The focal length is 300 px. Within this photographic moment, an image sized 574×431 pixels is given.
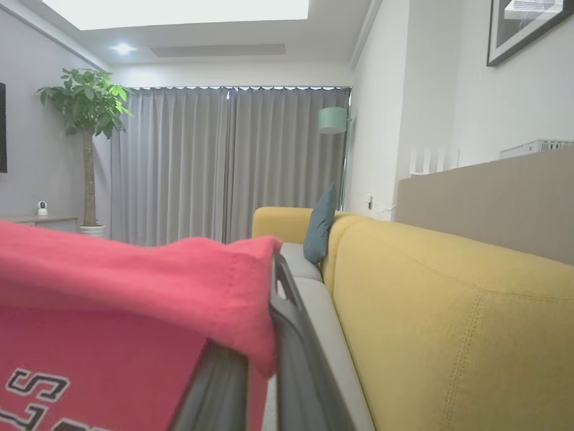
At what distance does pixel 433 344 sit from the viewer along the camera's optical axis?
430 millimetres

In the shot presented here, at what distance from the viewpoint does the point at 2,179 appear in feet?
7.443

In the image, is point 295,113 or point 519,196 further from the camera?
point 295,113

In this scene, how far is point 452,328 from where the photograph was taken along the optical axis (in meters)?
0.414

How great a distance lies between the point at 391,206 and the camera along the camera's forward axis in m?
1.735

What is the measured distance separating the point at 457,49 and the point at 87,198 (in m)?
3.443

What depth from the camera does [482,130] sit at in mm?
1420

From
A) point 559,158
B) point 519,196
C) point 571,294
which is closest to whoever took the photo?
point 571,294

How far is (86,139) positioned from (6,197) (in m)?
1.047

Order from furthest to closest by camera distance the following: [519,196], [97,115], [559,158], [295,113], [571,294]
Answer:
[295,113] > [97,115] > [519,196] > [559,158] > [571,294]

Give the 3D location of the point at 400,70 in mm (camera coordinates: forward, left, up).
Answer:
(1779, -636, 815)

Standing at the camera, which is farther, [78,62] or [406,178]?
[78,62]

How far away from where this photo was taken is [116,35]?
300.7cm

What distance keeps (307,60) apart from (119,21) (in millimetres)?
2003

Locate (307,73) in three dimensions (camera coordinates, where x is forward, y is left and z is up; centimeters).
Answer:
(366.8, -22.8, 168.1)

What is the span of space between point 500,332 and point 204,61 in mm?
4074

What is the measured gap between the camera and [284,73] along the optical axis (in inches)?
144.47

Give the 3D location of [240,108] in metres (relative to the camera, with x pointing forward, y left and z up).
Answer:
(3.720, 0.590, 1.328)

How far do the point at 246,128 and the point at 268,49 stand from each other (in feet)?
2.883

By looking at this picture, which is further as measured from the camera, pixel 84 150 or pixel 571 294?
pixel 84 150

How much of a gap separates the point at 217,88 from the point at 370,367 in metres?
3.718

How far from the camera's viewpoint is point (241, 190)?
12.264 ft

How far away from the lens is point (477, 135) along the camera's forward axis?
1453mm
